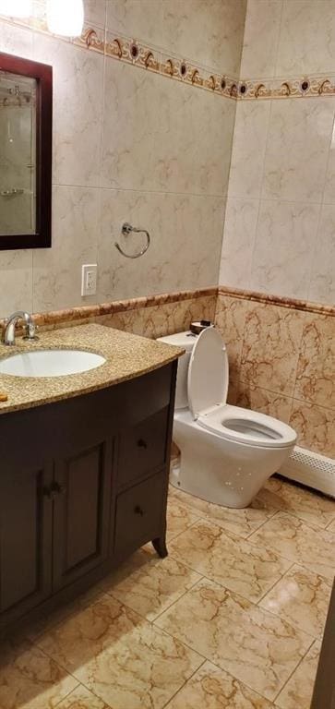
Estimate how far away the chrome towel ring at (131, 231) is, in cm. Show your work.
Edge pixels: (138, 227), (127, 258)
Physical span ≈ 13.7 cm
Apparent span = √((138 - 127)² + (258 - 227)²) = 33 px
Focal length ≈ 530 px
Distance from the camera = focal length × physical span / apparent span = 530 × 13.7 / 33 = 220.0 cm
